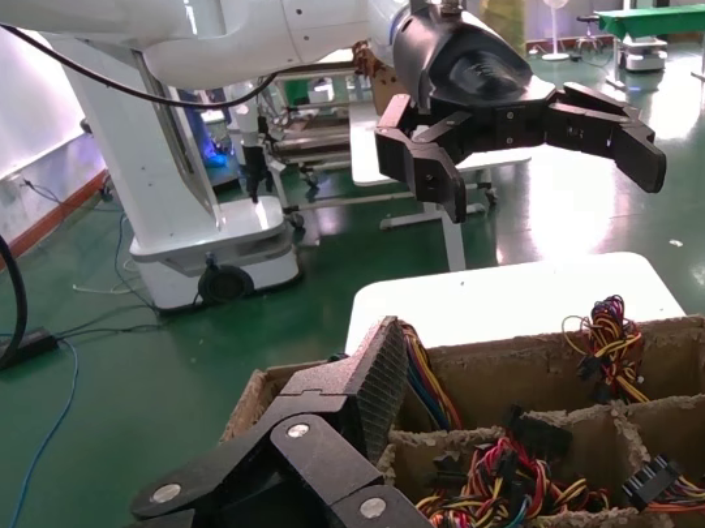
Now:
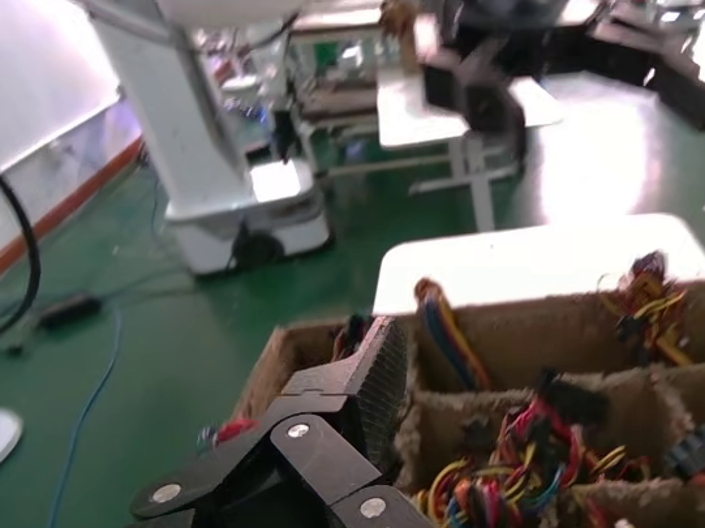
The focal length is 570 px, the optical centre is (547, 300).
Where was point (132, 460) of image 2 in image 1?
[88, 505]
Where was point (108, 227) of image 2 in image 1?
[69, 262]
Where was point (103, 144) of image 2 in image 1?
[65, 177]
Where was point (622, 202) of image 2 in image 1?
[589, 239]
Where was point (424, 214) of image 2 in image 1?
[395, 248]
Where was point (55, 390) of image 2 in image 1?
[6, 432]
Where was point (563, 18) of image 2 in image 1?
[526, 95]
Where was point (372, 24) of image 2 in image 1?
[344, 63]
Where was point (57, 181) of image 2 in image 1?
[15, 215]
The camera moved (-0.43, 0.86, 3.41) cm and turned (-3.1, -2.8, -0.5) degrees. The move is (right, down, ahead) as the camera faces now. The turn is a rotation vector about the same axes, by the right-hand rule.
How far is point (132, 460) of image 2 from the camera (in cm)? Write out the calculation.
In image 1: (88, 505)
Lens distortion: small
Corrected for the turn = (88, 505) rotated by (3.1, 2.8, 0.5) degrees = (138, 460)
Parallax in x = 138 − 132 = 6 px, too small to triangulate
Depth ≈ 174.8 cm
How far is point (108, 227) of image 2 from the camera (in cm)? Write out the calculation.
In image 1: (69, 262)
Lens distortion: small
Corrected for the turn = (69, 262) rotated by (3.1, 2.8, 0.5) degrees = (113, 229)
Parallax in x = 113 − 108 = 5 px, too small to triangulate
Depth ≈ 311.2 cm
